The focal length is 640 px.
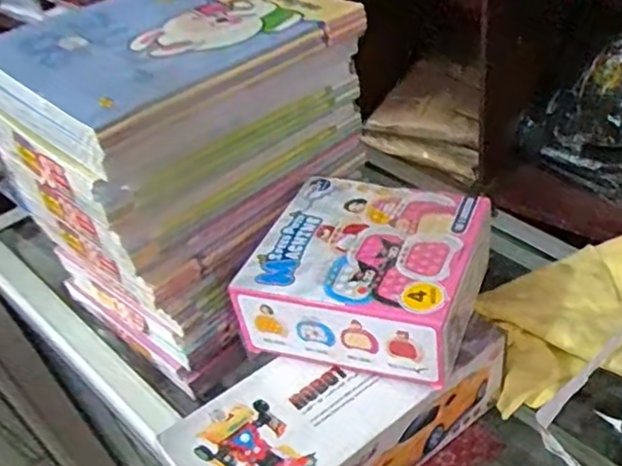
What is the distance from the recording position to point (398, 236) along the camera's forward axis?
423 millimetres

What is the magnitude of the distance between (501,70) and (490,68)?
18 millimetres

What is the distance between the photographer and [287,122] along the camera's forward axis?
0.47 meters

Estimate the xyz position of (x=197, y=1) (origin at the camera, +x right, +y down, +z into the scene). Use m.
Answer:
(-0.079, -0.168, 0.517)

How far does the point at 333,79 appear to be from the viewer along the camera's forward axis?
488mm

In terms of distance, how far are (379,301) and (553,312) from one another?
193 millimetres

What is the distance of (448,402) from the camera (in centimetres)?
41.2

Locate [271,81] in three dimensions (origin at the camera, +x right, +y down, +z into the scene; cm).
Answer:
(-2.3, -9.9, 44.8)

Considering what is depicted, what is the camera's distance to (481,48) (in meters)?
0.80

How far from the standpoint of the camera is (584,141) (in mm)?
828

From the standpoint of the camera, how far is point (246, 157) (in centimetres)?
46.0

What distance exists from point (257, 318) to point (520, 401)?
19.3 cm

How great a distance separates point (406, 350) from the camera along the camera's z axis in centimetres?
37.7

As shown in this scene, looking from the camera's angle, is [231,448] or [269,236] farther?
[269,236]

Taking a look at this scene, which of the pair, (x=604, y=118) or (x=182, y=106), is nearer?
(x=182, y=106)

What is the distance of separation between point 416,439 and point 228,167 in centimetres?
22.2

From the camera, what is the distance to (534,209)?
0.94 metres

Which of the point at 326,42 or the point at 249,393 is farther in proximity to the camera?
the point at 326,42

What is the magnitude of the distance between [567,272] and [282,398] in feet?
0.90

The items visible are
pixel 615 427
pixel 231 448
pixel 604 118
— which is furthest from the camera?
pixel 604 118

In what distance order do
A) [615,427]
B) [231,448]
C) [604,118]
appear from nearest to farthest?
[231,448] → [615,427] → [604,118]

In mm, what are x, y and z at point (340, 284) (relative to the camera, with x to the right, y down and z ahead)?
(19, 32, 394)

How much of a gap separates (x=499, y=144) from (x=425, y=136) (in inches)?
5.35
